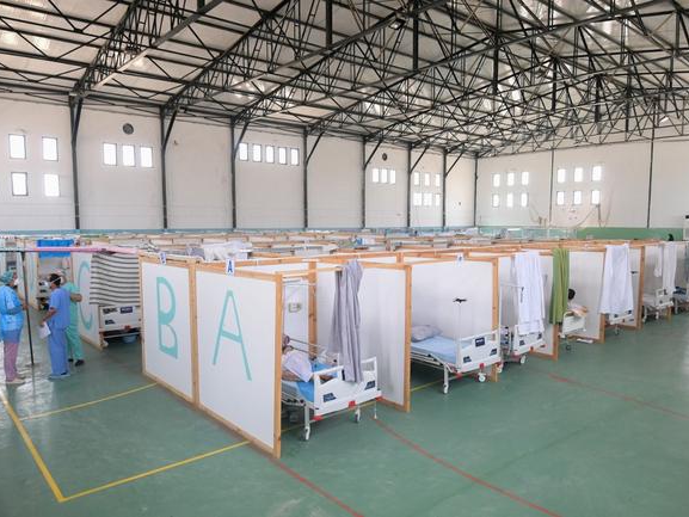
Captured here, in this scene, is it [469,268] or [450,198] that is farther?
[450,198]

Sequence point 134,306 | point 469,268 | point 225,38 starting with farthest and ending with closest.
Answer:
point 225,38, point 134,306, point 469,268

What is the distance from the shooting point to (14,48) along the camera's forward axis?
17399 mm

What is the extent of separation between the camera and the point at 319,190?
30.8 m

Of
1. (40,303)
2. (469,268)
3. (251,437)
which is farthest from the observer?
(40,303)

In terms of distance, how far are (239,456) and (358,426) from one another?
1.61 meters

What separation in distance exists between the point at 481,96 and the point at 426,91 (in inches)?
162

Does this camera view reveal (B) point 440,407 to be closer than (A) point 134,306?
Yes

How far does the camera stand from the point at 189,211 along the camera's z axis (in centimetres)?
2571

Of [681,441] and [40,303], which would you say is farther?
[40,303]

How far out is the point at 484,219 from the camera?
135 ft

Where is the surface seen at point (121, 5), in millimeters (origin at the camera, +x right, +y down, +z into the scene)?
(-7152, -8118, 15131)

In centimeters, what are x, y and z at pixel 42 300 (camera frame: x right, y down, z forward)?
(-954, 132, 1499)

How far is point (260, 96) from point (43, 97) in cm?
968

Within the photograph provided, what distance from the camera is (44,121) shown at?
71.2ft

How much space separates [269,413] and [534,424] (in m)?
3.59

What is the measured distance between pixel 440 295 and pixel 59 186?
20.8 m

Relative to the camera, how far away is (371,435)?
5.98 metres

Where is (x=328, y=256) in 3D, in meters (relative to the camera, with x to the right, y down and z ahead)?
(-0.26, -0.04, 7.98)

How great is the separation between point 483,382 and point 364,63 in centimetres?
1526

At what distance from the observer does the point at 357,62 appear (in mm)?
19149

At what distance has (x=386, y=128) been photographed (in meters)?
30.7

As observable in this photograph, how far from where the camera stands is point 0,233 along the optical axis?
21.1 m
